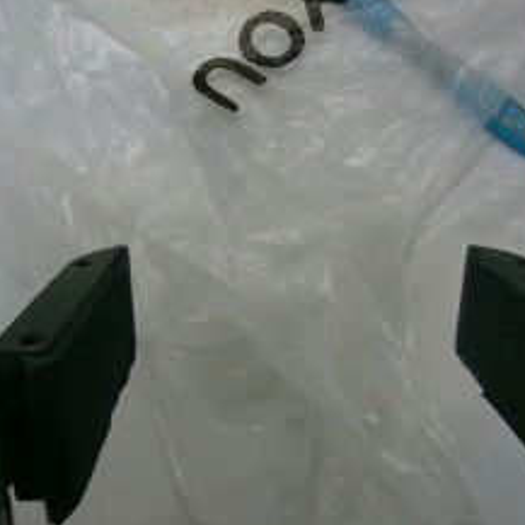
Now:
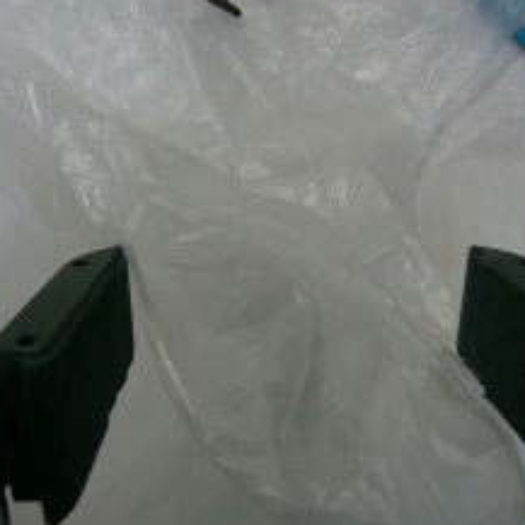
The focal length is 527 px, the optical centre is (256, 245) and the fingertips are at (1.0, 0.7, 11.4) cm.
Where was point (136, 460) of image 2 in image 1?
out of view
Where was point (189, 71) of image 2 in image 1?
[191, 169]
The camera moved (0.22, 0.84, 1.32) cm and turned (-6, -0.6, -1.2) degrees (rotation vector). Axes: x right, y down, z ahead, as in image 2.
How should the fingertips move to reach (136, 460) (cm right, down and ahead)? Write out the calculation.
Match in image 1: out of view, so can't triangulate
Depth by eye: about 14.7 cm
Right of the camera = (x - centre x) * depth / focal length = (136 - 256) * 14.7 / 527 = -3.3 cm
Down from the camera = (y - centre y) * depth / focal length = (460 - 245) * 14.7 / 527 = 6.0 cm
Offset = (right, down, depth) - fingertips = (-3.3, 6.0, 14.7) - (1.0, 0.7, 11.4) = (-4.3, 5.3, 3.3) cm
Would the fingertips close on that exact spot? no
